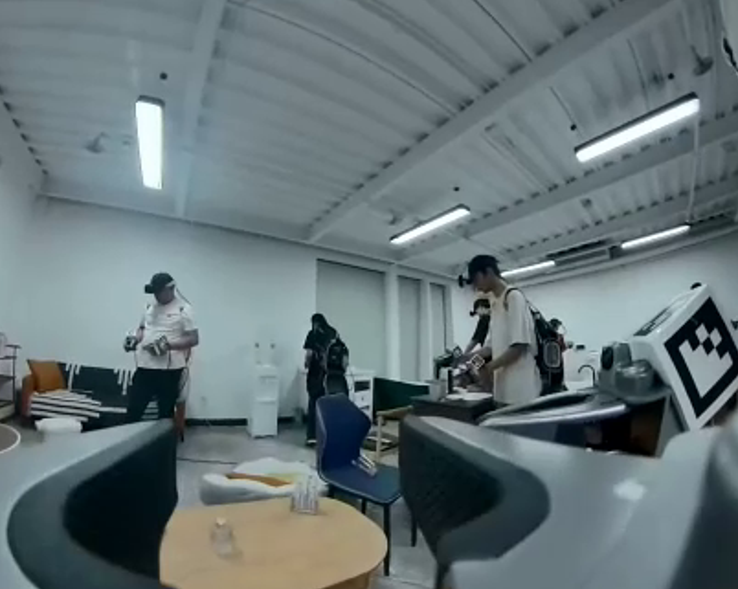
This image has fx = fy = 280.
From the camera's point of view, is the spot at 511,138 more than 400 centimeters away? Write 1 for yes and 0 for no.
0

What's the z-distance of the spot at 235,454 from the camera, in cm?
Roughly 229.2 centimeters

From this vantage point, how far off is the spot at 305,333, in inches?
Roughly 162.3 inches

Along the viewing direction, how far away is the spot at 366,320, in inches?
Roughly 200.5 inches

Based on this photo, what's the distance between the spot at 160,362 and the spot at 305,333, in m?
Roughly 2.475 meters

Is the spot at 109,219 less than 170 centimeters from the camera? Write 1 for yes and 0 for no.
0

